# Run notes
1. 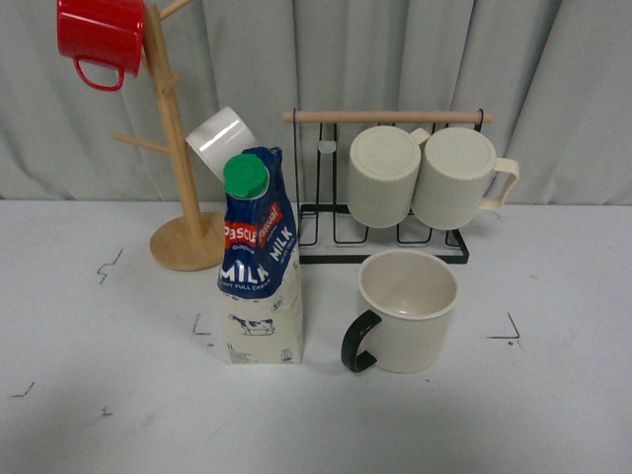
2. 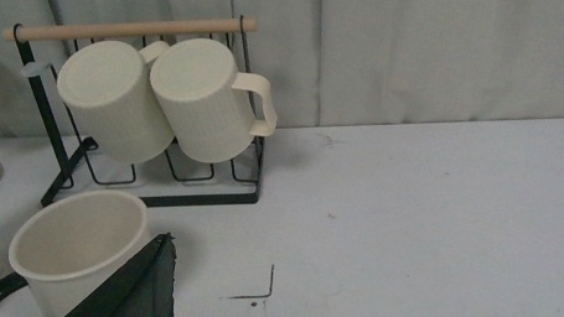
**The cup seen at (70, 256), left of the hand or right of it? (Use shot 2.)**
left

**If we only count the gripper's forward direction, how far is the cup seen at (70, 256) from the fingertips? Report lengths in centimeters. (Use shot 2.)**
21.6

